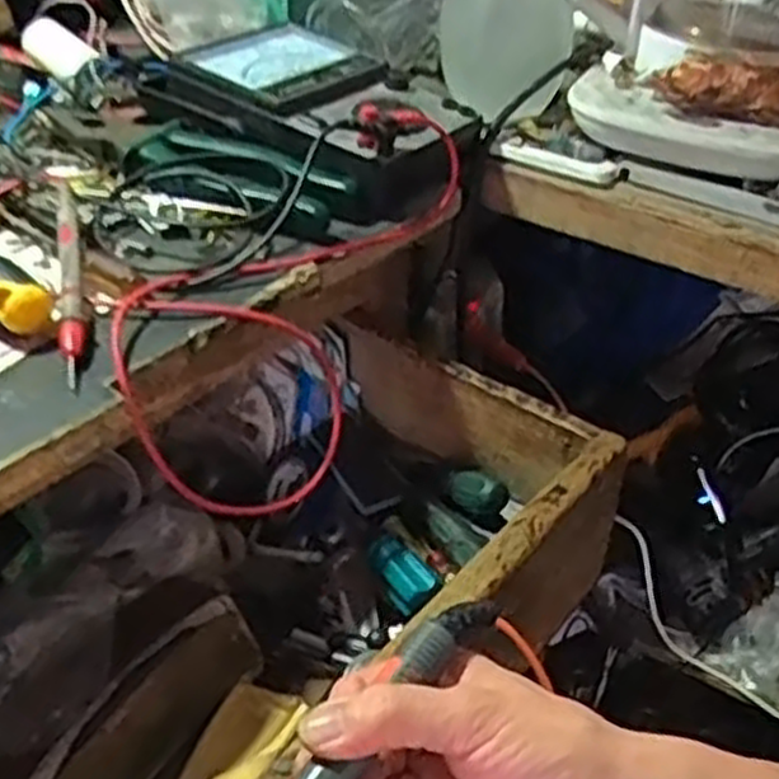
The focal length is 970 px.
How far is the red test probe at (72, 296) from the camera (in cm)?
46.1
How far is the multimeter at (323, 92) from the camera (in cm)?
59.9
